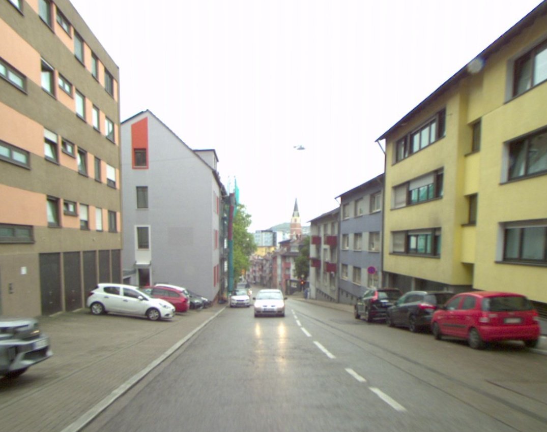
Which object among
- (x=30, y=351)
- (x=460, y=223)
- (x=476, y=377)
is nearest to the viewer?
(x=30, y=351)

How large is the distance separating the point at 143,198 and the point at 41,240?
22451 mm

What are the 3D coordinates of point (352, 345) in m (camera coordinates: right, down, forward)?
(2.07, 3.44, 12.00)

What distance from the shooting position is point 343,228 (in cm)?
4533

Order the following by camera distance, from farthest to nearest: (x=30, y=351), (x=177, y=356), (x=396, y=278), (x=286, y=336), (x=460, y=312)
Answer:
1. (x=396, y=278)
2. (x=286, y=336)
3. (x=460, y=312)
4. (x=177, y=356)
5. (x=30, y=351)

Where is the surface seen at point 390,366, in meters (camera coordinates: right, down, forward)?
(2.24, 2.92, 8.74)

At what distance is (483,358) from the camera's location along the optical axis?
9968 mm

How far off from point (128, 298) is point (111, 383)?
13255mm

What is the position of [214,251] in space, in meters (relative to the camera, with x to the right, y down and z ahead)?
(-4.85, 3.01, 37.18)

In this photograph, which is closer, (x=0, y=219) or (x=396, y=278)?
(x=0, y=219)

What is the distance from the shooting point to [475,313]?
12034 mm

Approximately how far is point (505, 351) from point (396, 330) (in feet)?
18.1

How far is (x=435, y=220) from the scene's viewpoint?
75.5 ft

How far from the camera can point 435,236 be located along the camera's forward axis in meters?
23.4

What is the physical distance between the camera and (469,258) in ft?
65.7

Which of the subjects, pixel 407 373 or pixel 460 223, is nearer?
pixel 407 373

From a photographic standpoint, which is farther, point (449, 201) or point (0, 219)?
point (449, 201)

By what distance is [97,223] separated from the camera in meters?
24.7

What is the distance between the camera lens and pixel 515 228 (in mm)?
17142

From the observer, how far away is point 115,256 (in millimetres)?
27913

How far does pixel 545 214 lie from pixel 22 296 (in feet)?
56.7

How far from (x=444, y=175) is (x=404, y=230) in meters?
6.72

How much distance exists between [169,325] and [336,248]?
30.5 m
